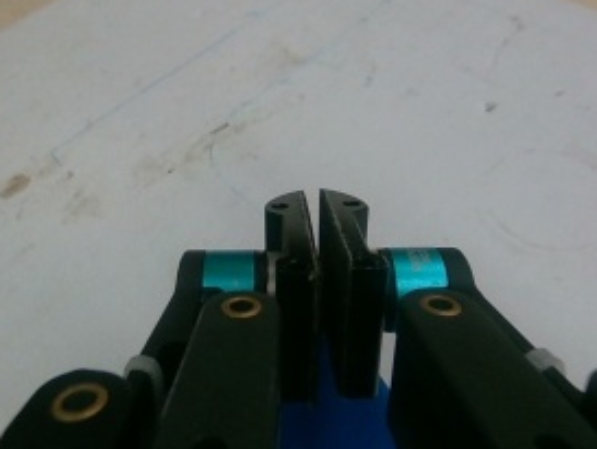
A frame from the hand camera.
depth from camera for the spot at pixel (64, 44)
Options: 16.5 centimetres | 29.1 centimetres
29.1 centimetres
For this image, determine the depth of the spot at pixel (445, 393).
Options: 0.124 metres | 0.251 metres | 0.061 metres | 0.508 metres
0.061 metres
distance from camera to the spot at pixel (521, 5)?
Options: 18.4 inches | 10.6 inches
10.6 inches
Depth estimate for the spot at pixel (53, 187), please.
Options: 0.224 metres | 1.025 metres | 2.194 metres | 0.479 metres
0.224 metres
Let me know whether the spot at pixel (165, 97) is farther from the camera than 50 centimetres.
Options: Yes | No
No
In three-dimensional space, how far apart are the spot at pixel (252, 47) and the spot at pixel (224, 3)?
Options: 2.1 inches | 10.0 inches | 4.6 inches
2.1 inches
